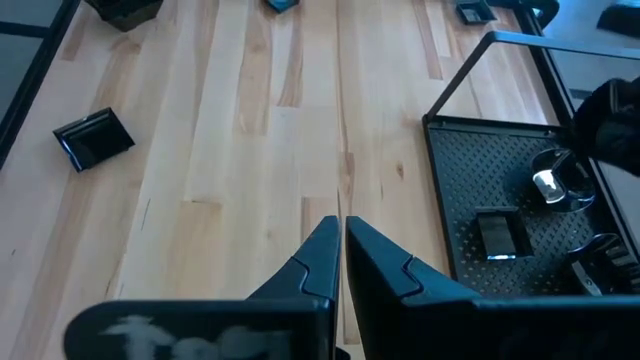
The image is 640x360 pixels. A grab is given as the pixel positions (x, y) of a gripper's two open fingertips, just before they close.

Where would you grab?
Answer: [[59, 161], [134, 126]]

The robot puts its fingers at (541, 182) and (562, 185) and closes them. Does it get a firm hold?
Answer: No

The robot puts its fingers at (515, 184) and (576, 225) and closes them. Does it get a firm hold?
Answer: No

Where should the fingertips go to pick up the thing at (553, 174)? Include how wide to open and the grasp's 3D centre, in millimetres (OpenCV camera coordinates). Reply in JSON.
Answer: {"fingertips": [[524, 168], [582, 211]], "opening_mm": 90, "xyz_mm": [315, 15, 434]}

